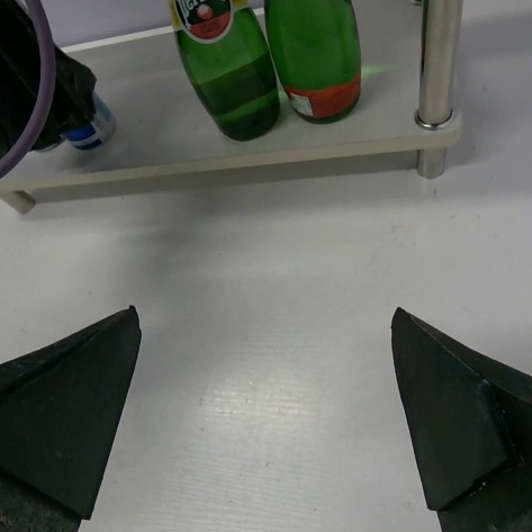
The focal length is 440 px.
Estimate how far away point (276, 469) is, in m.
0.322
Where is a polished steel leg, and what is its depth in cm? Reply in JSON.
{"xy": [439, 101], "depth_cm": 32.7}
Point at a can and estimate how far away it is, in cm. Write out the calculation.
Position in the image: (93, 135)
Edge pixels: (78, 148), (107, 107)
Size in the image = sqrt((107 - 78)^2 + (148 - 107)^2) = 50 px
Physical size ≈ 5.0 cm
Distance from the camera = focal length * physical size / size in the image = 440 * 5.0 / 50 = 44.0 cm
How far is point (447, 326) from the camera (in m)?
0.338
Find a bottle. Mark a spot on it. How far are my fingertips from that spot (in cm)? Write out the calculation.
Where the fingertips would meet: pixel (263, 322), depth ≈ 14.9 cm
Bottle: pixel (226, 56), depth ≈ 31.7 cm
Ahead = object depth - fingertip depth = 31.7 - 14.9 = 16.8 cm
Right of the fingertips ≈ -3.3 cm
Down from the fingertips ≈ -17.0 cm
Distance = sqrt(ahead^2 + right^2 + down^2) = sqrt(16.8^2 + (-3.3)^2 + (-17.0)^2) = 24.1 cm
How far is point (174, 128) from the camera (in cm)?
42.3
